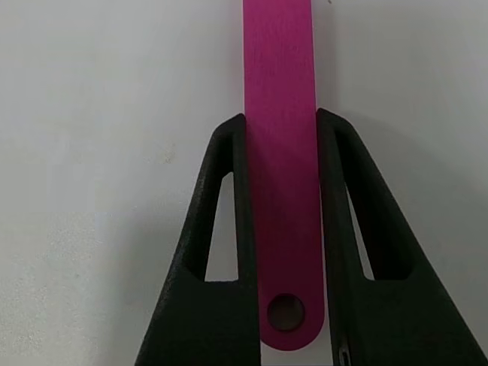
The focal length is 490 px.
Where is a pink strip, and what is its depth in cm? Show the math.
Location: (277, 5)
Opposite edges: (245, 113), (315, 110)
Span in the image = √((315 − 245)² + (113 − 110)²) = 70 px
Real span ≈ 1.7 cm
Depth = focal length × real span ÷ span in the image = 490 × 1.7 ÷ 70 = 11.9 cm
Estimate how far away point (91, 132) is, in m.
0.13
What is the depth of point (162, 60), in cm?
13.5
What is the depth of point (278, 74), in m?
0.12
